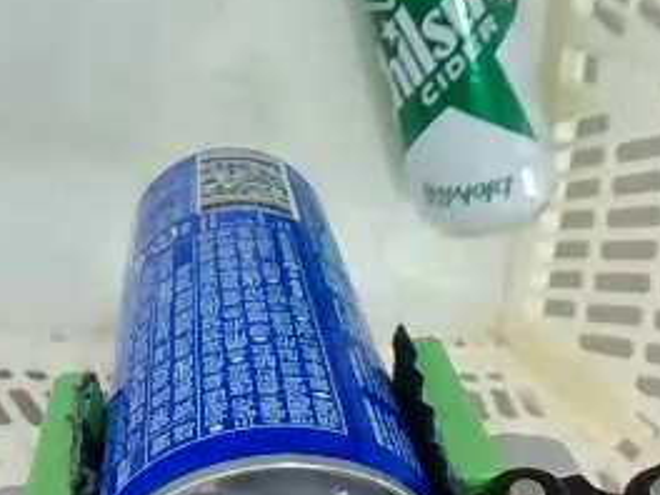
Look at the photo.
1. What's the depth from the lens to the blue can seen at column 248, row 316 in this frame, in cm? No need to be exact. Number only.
15
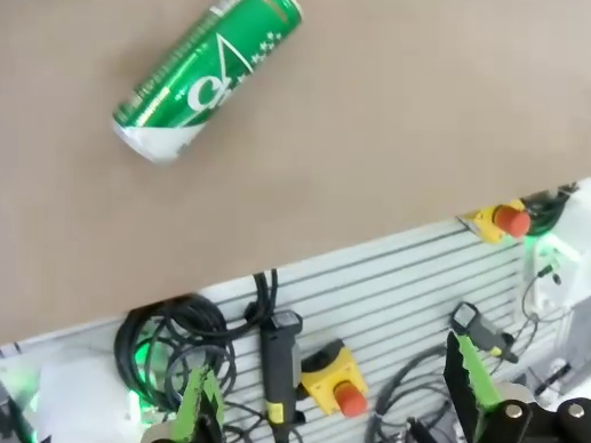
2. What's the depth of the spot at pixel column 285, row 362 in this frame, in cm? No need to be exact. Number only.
52
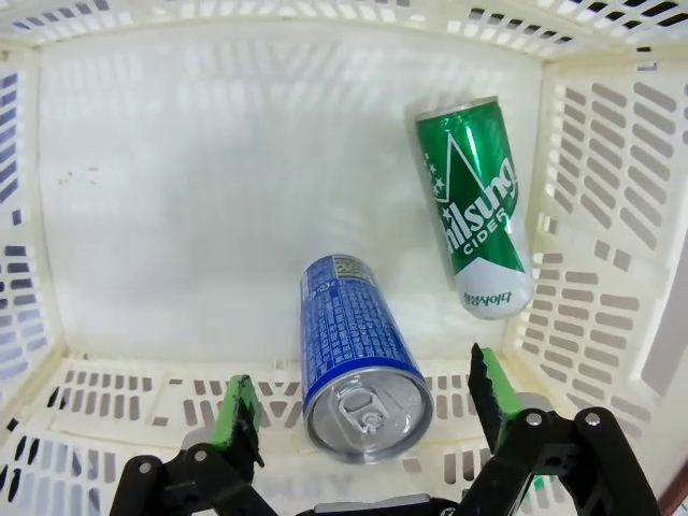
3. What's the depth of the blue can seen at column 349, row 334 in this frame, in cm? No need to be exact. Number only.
16
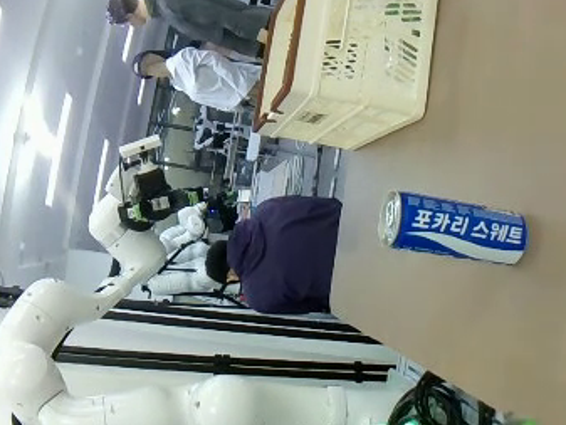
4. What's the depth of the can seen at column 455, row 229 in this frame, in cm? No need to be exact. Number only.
53
